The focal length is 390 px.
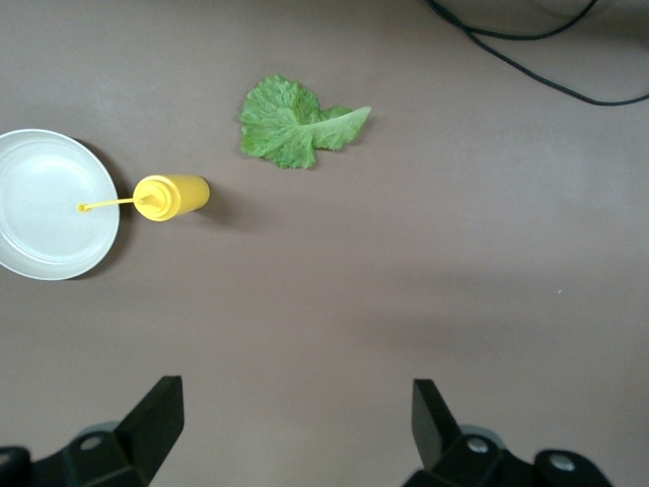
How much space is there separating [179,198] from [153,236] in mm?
169

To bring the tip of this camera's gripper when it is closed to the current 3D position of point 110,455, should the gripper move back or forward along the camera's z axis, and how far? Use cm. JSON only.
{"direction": "back", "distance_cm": 6.3}

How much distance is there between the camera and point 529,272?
0.582 metres

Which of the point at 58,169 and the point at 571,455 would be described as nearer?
the point at 571,455

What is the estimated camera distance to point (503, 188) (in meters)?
0.559

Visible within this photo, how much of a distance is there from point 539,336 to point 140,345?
60.5 centimetres

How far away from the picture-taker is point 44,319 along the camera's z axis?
1.857 ft

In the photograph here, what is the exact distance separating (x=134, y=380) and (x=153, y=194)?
34.2 centimetres

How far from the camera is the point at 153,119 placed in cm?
52.4

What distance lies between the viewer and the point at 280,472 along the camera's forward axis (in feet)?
2.049

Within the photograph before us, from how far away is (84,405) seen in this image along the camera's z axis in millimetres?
591

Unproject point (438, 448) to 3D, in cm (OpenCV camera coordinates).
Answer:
(3.3, 6.0, 11.5)

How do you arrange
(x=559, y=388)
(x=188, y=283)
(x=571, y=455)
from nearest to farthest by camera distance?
(x=571, y=455) < (x=188, y=283) < (x=559, y=388)

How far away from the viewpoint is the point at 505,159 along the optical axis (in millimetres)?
552

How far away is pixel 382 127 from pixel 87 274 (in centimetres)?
46.6

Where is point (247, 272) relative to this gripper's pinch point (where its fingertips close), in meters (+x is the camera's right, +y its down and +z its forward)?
(-0.103, -0.021, 0.401)

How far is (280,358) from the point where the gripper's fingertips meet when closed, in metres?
0.444

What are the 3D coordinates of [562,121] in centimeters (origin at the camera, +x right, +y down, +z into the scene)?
(33.0, -17.4, 54.6)

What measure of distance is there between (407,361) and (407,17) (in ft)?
1.596

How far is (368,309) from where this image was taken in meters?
0.582

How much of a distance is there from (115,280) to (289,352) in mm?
273

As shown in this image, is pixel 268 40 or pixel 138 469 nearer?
pixel 138 469

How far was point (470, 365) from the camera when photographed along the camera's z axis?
0.604 m

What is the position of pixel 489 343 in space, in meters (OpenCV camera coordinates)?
(0.249, 0.151, 0.599)

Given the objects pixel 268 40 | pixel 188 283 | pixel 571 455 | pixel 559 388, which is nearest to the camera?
pixel 571 455

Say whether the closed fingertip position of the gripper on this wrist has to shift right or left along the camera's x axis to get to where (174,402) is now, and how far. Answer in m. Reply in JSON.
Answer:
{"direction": "left", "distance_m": 0.045}
